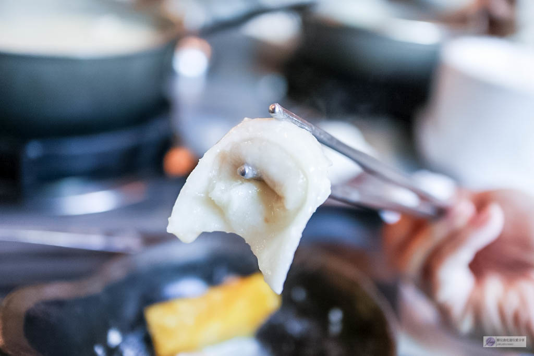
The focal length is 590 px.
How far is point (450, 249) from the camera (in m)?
0.27
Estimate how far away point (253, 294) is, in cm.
26.9
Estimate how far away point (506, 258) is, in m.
0.28
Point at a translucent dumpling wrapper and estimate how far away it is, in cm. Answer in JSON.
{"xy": [257, 198], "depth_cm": 20.4}
